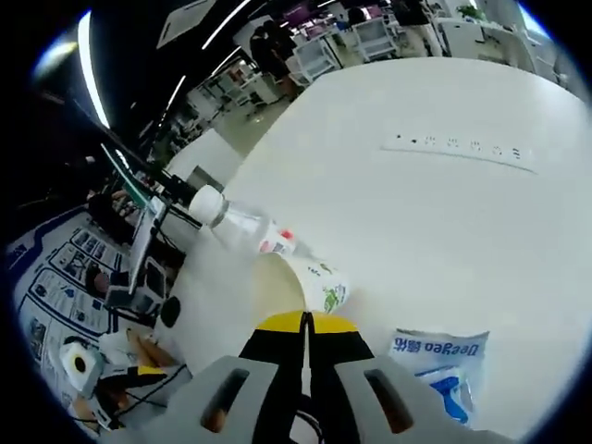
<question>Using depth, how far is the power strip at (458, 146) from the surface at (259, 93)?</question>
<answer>roughly 426.6 cm</answer>
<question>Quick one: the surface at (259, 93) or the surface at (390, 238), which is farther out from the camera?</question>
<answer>the surface at (259, 93)</answer>
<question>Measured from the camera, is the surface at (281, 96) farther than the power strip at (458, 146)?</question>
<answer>yes</answer>
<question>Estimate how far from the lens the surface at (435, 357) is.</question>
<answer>roughly 12.6 cm</answer>
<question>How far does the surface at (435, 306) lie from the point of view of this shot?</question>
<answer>roughly 16.2 cm</answer>
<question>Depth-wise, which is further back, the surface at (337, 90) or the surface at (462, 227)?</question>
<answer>the surface at (337, 90)</answer>
